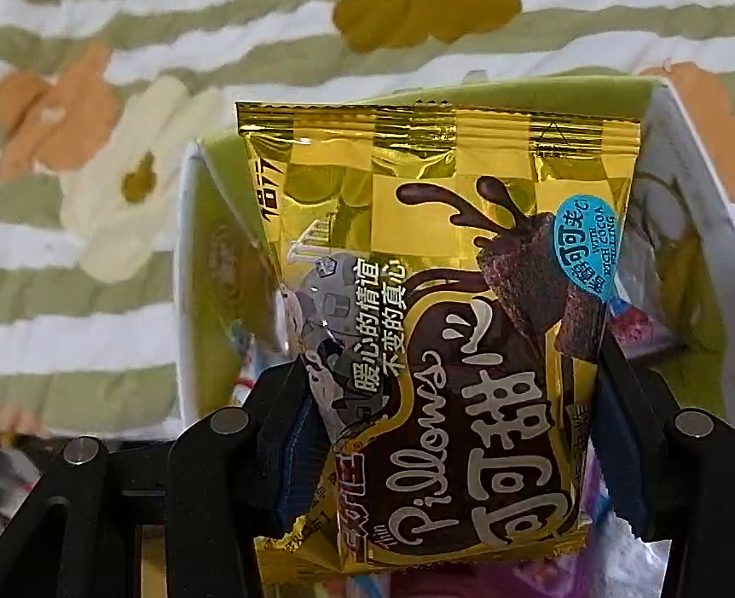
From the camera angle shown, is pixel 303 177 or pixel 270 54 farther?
pixel 270 54

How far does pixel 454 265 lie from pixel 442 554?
69 millimetres

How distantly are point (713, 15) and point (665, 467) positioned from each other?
2.545 ft

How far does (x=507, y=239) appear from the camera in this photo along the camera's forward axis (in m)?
0.091

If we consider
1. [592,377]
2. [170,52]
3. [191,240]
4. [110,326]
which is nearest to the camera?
[592,377]

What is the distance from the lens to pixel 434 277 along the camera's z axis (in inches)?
3.70

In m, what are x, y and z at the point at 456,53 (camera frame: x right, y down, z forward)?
(0.101, -0.289, 0.566)

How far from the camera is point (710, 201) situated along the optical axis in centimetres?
20.7

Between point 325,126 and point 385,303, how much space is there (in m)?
0.035

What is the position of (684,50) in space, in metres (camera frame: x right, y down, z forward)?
(0.415, -0.318, 0.543)

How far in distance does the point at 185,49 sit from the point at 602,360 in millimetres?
669

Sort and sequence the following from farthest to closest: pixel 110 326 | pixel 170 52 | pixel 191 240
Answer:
pixel 170 52 → pixel 110 326 → pixel 191 240

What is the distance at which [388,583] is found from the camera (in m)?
0.203

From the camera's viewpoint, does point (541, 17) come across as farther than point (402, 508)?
Yes

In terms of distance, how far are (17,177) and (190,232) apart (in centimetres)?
53.0

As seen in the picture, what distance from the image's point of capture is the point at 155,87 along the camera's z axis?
0.591 metres

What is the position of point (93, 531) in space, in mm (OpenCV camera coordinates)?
(-41, 36, 65)

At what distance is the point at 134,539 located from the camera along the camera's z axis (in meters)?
0.079

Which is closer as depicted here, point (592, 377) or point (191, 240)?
point (592, 377)

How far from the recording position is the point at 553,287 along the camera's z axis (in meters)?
0.092

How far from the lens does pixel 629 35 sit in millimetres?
555

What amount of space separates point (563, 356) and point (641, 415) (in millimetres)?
19

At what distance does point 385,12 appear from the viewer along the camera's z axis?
0.591 m
